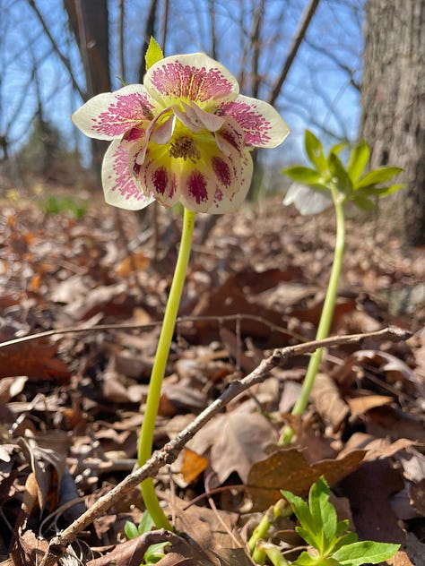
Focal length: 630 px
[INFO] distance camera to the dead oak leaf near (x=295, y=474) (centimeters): 25
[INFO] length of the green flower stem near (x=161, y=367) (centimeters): 11
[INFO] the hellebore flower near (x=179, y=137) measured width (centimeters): 7
